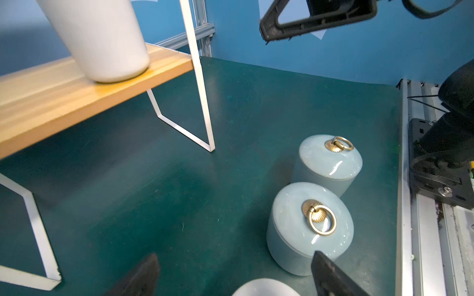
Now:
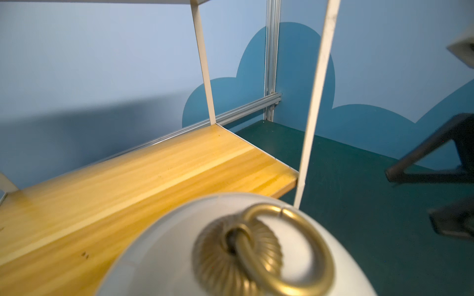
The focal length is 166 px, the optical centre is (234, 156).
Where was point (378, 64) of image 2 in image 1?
out of view
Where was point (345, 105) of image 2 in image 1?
hidden
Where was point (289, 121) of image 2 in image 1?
[227, 55]
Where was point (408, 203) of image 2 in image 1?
[306, 96]
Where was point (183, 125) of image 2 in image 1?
hidden
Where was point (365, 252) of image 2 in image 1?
[269, 129]
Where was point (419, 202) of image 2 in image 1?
[312, 95]
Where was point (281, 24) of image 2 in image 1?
out of view
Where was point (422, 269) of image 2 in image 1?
[304, 130]
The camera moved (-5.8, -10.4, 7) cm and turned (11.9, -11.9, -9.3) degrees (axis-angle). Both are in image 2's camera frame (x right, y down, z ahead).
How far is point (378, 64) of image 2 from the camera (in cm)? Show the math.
Same point in image 1: out of view, so can't triangulate
Depth ≈ 44.6 cm
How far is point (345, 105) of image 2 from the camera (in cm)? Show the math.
Same point in image 1: hidden, so can't triangulate
Depth ≈ 54.1 cm
